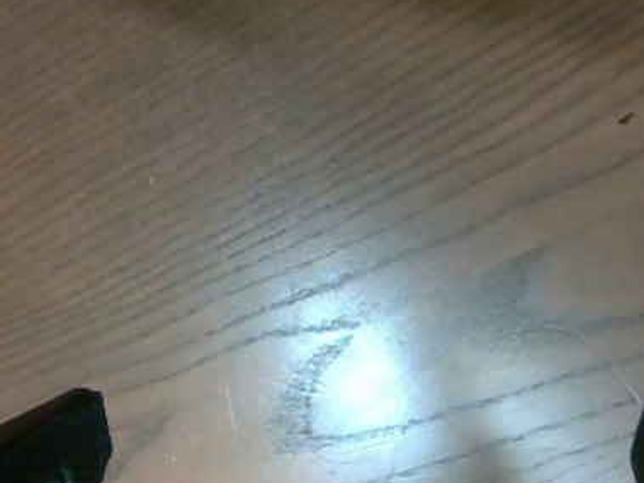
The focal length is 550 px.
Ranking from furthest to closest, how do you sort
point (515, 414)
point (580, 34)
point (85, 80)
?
point (515, 414), point (85, 80), point (580, 34)

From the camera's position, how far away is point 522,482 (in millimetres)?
224

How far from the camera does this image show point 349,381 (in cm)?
21.5

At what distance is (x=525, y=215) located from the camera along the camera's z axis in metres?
0.187

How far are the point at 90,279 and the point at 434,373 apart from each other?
0.440 ft

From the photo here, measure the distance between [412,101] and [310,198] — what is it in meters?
0.048

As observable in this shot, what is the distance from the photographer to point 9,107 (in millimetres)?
193

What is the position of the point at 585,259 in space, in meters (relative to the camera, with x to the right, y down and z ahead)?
(0.094, 0.006, 0.190)

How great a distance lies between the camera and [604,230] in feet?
0.610

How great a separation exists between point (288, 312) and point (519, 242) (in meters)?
0.088

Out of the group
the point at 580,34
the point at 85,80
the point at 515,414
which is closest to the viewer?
the point at 580,34

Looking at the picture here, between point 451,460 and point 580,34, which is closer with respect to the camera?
point 580,34

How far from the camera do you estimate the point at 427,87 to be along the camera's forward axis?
0.580ft

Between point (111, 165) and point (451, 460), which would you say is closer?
point (111, 165)

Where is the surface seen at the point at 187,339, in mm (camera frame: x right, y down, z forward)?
(-51, 37, 216)

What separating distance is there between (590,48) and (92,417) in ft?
0.555

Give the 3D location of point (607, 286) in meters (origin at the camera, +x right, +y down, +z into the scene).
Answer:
(0.104, 0.016, 0.193)

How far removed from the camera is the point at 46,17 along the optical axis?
18.2cm

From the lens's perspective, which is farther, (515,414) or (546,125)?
(515,414)

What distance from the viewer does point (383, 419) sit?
220 millimetres

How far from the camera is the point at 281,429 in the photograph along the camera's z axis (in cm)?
22.6

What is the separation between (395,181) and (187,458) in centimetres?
14.5

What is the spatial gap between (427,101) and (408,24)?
24 mm
